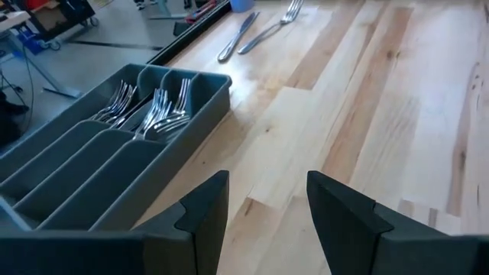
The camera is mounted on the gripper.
With the compartmented tray at (90, 191) and the silverware at (225, 54) compared, the object at the smaller distance from the fingertips is the compartmented tray.
Considering only the image's vertical axis, the way the compartmented tray at (90, 191) lies from the utensil handle at (250, 45) is down.
The side of the image the compartmented tray at (90, 191) must move toward to reach the utensil handle at (250, 45) is the right.
In distance from the camera, the utensil handle at (250, 45) compared with the compartmented tray at (90, 191) is farther.
